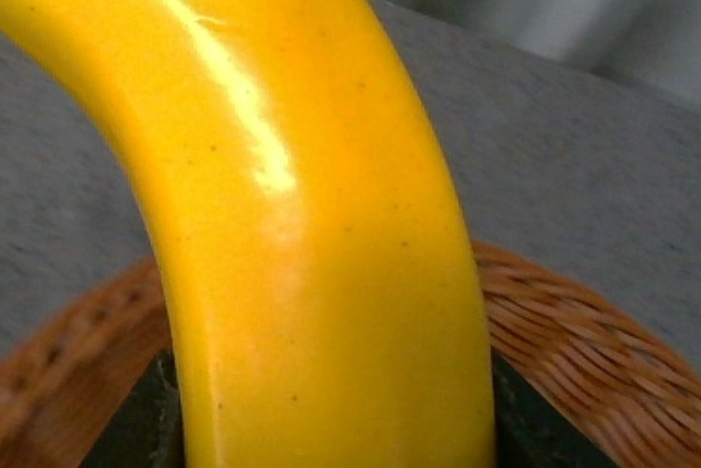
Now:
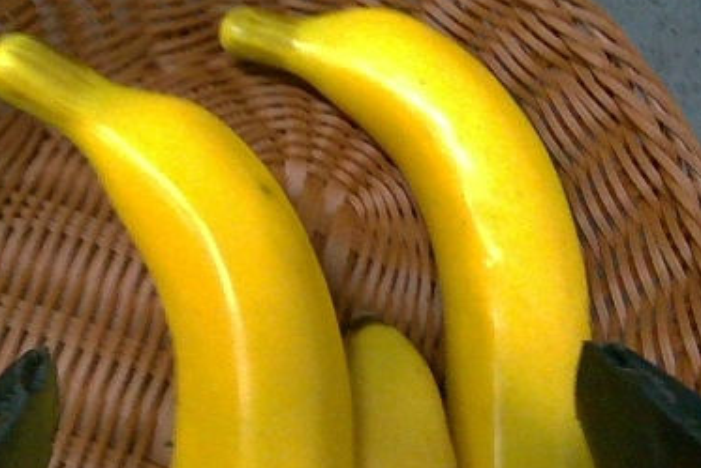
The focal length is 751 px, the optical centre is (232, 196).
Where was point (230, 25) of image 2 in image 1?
hidden
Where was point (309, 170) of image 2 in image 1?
out of view
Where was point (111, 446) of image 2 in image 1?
out of view
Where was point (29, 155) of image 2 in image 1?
out of view
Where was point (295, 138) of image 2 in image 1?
out of view
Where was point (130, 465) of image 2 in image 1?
out of view
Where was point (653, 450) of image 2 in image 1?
on the gripper
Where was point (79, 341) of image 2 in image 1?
out of view
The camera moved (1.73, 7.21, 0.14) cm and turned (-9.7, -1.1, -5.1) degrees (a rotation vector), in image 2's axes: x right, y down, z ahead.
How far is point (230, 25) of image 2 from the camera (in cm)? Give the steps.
Match in image 1: hidden, so can't triangulate
Depth by eye ≈ 23.8 cm
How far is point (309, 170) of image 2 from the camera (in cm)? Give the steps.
Match in image 1: out of view, so can't triangulate
Depth by eye ≈ 25.1 cm
